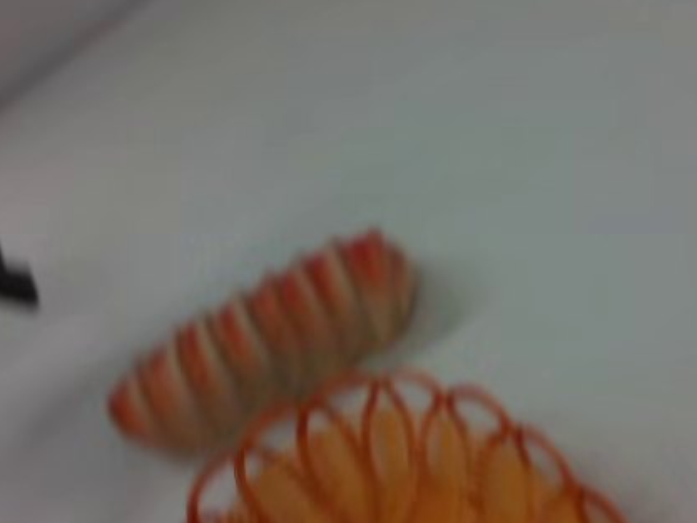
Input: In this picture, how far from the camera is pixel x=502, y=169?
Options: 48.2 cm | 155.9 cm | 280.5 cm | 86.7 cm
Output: 48.2 cm
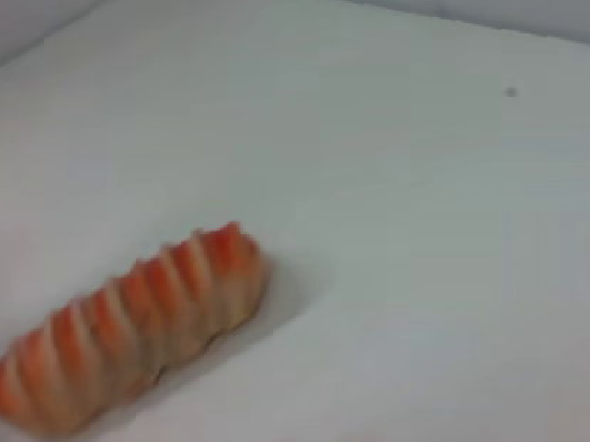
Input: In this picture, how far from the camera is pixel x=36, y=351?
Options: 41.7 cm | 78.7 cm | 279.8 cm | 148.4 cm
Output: 41.7 cm
